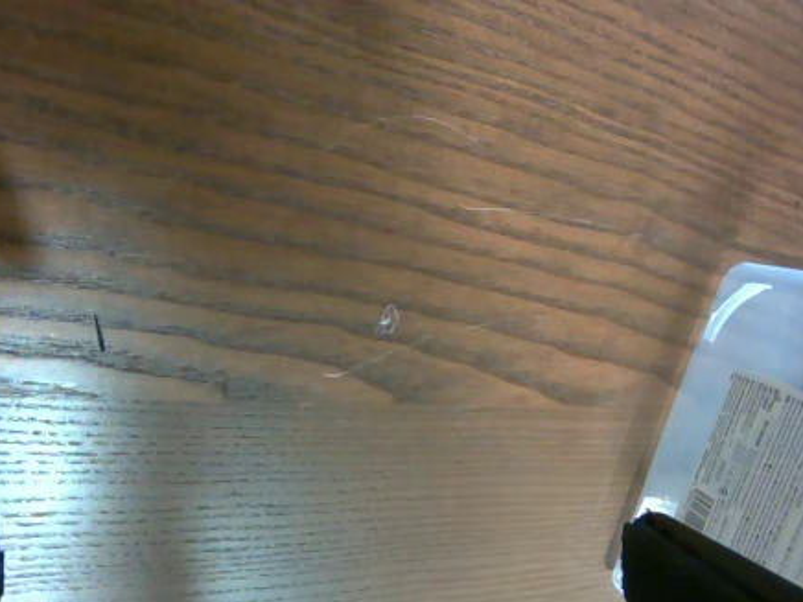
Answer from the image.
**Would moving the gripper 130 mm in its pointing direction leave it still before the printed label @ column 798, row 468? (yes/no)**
No.

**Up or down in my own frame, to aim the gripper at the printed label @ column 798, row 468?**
Down.

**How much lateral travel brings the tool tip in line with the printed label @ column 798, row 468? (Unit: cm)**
Right 16.4 cm.

